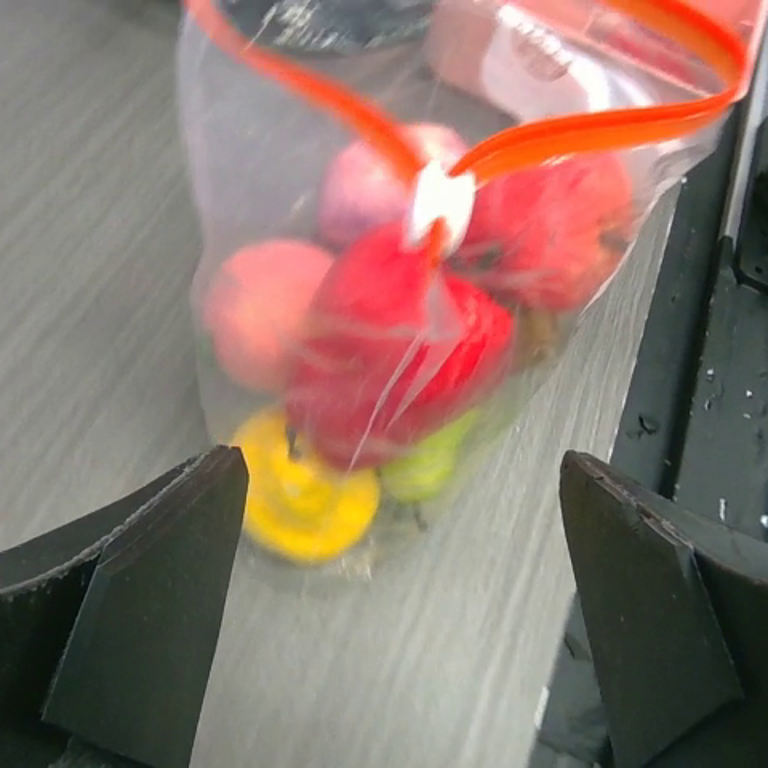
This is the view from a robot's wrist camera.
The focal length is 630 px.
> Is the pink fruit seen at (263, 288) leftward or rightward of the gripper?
left
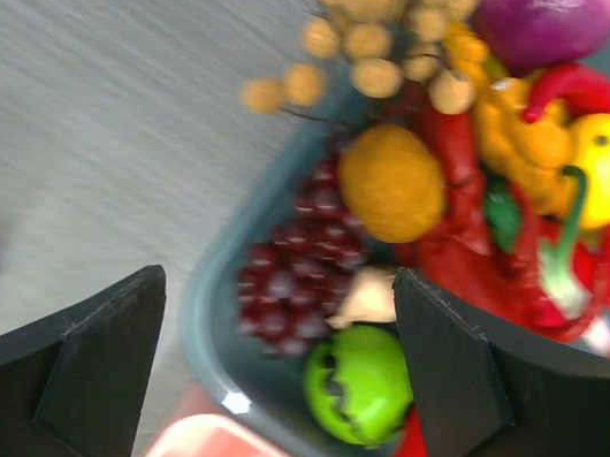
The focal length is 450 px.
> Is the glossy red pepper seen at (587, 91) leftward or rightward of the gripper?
right
